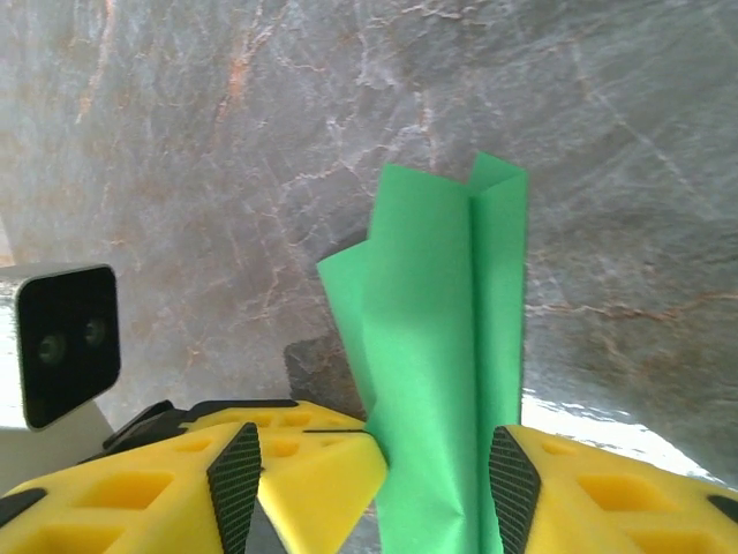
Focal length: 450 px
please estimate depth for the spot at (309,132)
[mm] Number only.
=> 144
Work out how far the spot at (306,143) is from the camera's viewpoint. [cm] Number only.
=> 14.6
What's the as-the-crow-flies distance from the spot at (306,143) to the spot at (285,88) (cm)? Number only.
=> 2.0
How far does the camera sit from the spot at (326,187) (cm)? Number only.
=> 14.5
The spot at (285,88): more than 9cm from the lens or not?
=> yes
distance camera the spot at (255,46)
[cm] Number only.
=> 15.2
